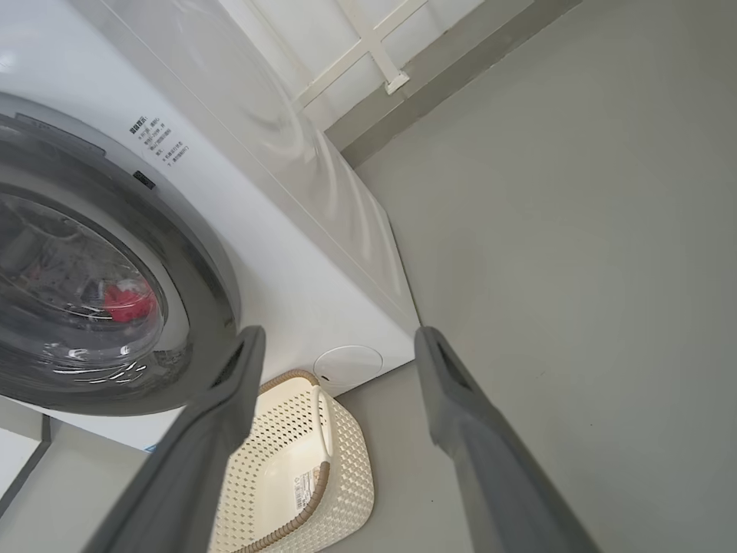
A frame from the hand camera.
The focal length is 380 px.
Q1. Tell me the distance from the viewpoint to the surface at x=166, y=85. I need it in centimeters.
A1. 32.6

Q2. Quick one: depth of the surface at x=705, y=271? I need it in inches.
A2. 18.3

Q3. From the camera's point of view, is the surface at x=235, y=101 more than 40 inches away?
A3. No

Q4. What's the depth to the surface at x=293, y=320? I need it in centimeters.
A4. 52.0

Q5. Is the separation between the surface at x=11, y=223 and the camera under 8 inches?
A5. No

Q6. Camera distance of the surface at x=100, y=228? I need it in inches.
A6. 13.5

